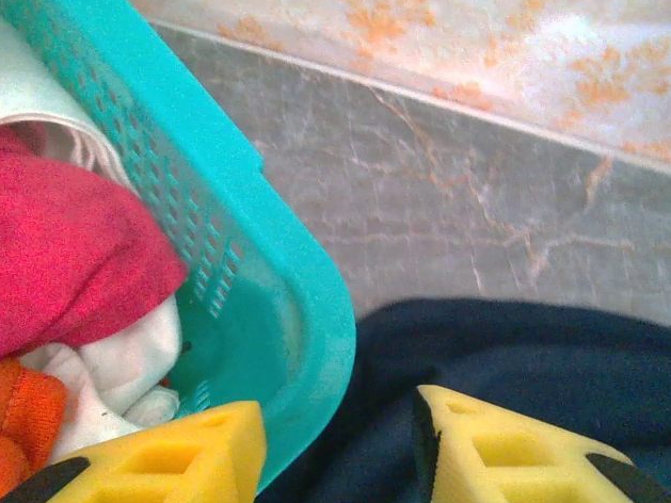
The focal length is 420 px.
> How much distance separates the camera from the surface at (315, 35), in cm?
It's about 24.7 centimeters away.
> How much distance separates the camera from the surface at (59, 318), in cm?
Looks like 13.9 centimeters.
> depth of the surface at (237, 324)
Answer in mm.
Somewhere near 157 millimeters.
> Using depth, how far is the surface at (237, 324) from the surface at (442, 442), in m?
roughly 0.103 meters
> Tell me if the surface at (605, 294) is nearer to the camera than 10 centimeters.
No
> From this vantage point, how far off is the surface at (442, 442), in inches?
The depth is 2.8 inches.
